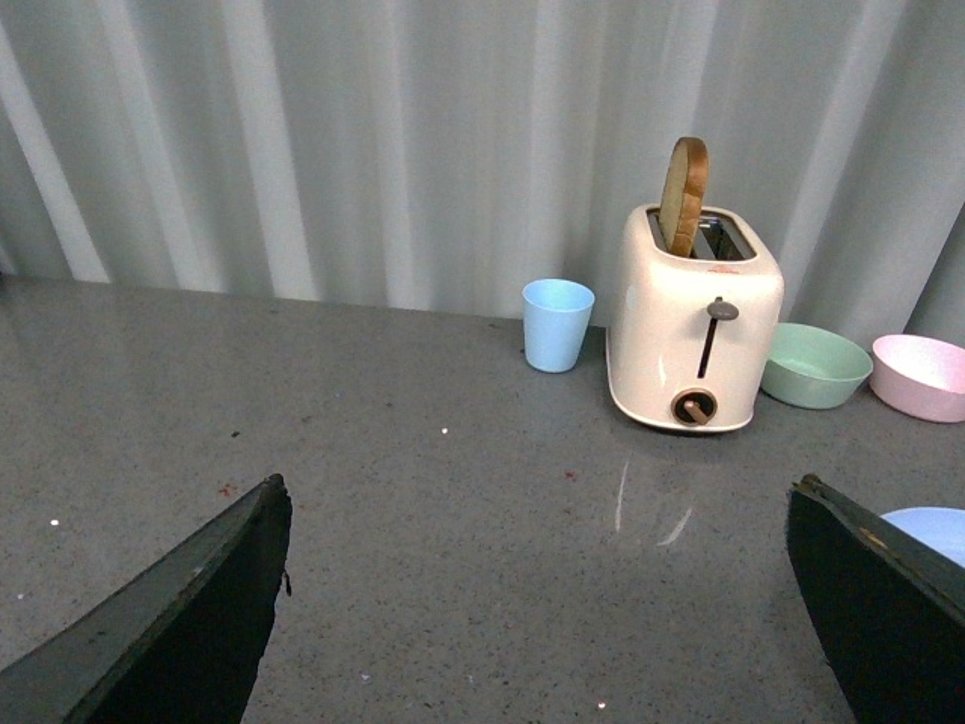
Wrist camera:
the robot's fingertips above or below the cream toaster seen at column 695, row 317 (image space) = below
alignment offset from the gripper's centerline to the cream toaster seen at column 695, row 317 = 16.8cm to the right / 14.0cm down
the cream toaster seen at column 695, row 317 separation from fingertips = 43.2cm
